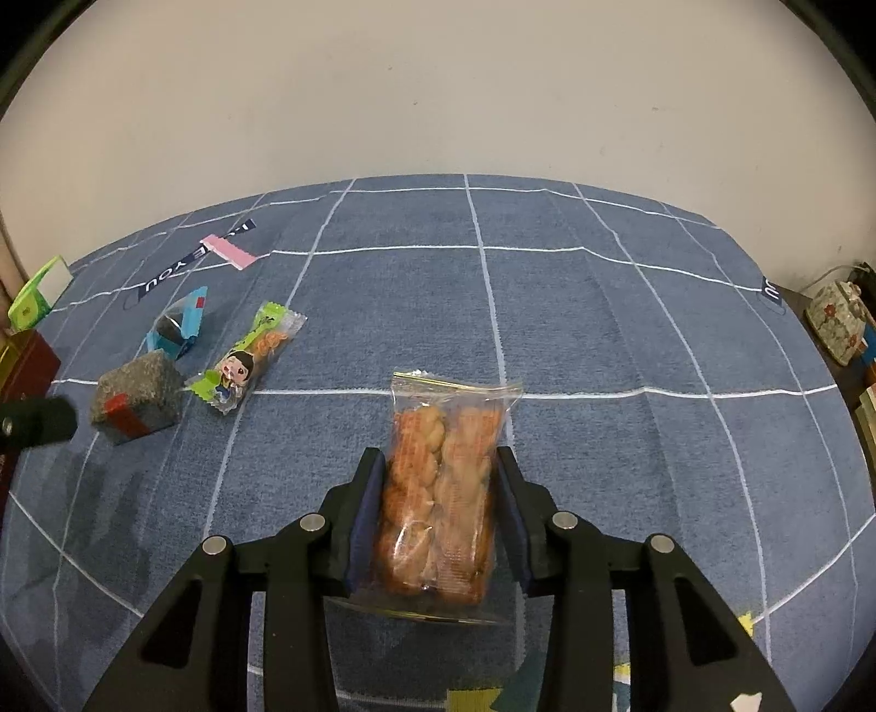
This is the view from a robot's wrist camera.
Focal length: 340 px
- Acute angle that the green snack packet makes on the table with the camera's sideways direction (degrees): 72
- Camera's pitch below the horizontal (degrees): 49
